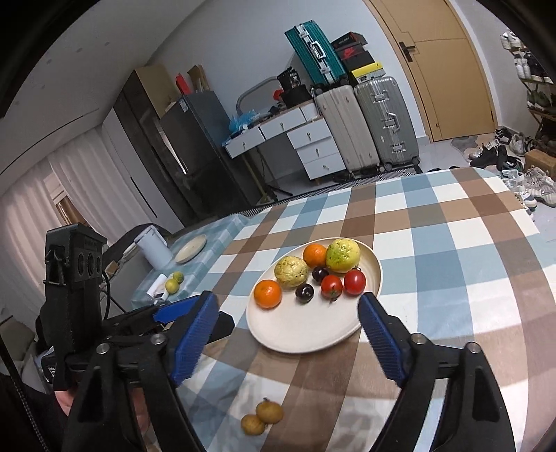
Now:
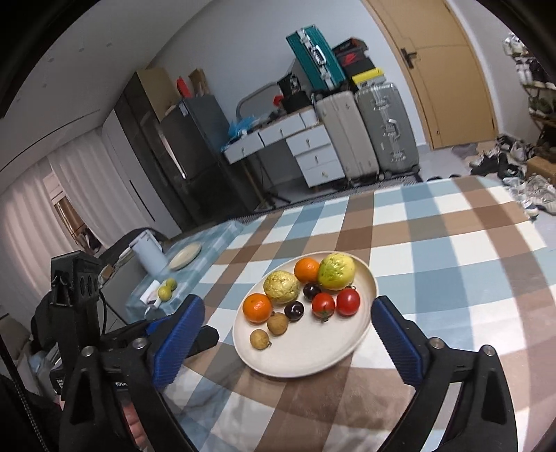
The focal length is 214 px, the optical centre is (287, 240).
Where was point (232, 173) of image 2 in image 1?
[233, 167]
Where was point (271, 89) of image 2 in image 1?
[270, 84]
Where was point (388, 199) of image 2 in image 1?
[389, 190]
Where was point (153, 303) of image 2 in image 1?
[160, 296]
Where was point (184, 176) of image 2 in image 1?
[185, 172]
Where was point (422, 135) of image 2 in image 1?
[421, 127]
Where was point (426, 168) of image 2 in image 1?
[426, 159]
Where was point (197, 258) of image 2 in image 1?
[203, 250]
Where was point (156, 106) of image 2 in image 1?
[155, 103]
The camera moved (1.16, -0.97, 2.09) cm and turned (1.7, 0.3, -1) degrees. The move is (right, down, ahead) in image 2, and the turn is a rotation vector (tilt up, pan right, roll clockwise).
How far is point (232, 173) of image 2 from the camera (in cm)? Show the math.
In image 1: (233, 167)
Lens distortion: too large to triangulate
Depth by eye ~ 204.8 cm
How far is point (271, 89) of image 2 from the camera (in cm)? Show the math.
In image 1: (270, 84)
Lens distortion: too large to triangulate
Depth by eye ~ 173.8 cm
